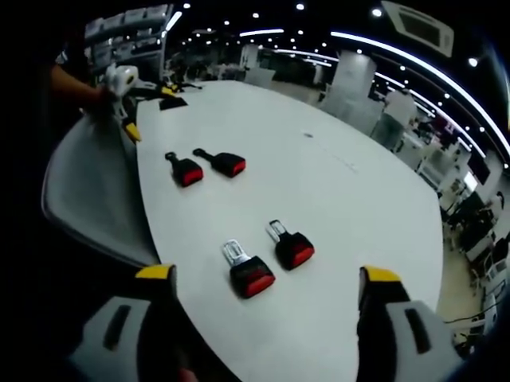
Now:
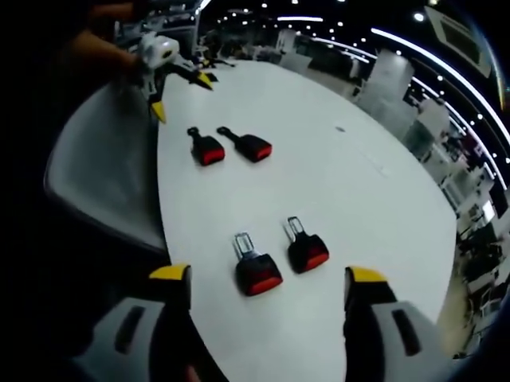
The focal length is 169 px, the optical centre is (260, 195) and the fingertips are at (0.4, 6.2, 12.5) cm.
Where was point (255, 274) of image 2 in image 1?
[248, 277]
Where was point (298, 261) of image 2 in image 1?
[286, 259]
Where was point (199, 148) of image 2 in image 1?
[178, 171]
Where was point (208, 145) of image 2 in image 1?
[186, 167]
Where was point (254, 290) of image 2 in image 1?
[250, 291]
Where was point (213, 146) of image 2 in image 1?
[192, 167]
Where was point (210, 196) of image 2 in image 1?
[195, 213]
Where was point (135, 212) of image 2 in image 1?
[127, 232]
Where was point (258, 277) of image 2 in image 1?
[252, 279]
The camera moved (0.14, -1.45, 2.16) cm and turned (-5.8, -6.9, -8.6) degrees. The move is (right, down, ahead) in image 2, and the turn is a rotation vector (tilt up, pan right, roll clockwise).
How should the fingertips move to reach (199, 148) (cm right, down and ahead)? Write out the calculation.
Same point in image 1: (178, 171)
Lens distortion: small
Corrected for the turn = (178, 171) rotated by (5.8, 6.9, 8.6) degrees = (206, 145)
Shift in x = 206 - 199 = 7 px, too small to triangulate
Depth: about 30.3 cm
Right of the camera: about -11.8 cm
Down from the camera: about -9.1 cm
Offset = (right, down, depth) - fingertips = (-11.8, -9.1, 30.3) - (0.4, 6.2, 12.5) = (-12.2, -15.3, 17.8) cm
Between the fingers? no
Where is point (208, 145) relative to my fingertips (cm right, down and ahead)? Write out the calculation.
Same point in image 1: (186, 167)
Lens distortion: small
Corrected for the turn = (186, 167) rotated by (5.8, 6.9, 8.6) degrees = (214, 142)
Shift in x = 214 - 208 = 6 px, too small to triangulate
Depth: about 30.8 cm
Right of the camera: about -10.2 cm
Down from the camera: about -9.8 cm
Offset = (right, down, depth) - fingertips = (-10.2, -9.8, 30.8) - (0.4, 6.2, 12.5) = (-10.6, -16.0, 18.3) cm
Between the fingers? no
